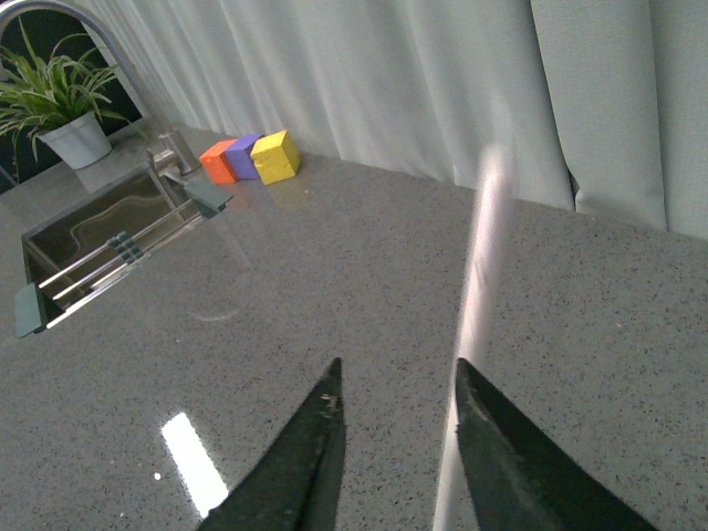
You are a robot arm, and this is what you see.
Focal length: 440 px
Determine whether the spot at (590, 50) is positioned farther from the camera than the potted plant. nope
